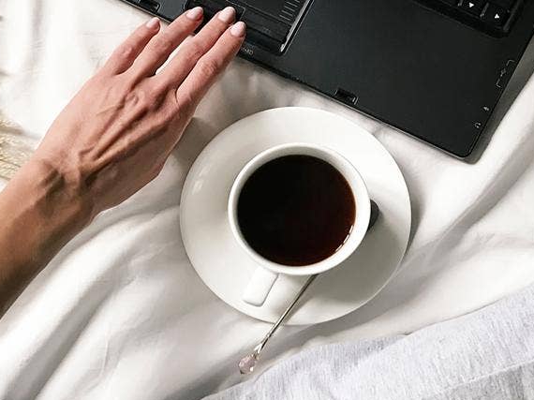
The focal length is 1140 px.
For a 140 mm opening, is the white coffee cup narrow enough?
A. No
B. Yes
B
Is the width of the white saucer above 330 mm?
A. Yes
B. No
B
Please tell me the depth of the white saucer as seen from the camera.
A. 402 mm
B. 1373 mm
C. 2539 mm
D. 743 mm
D
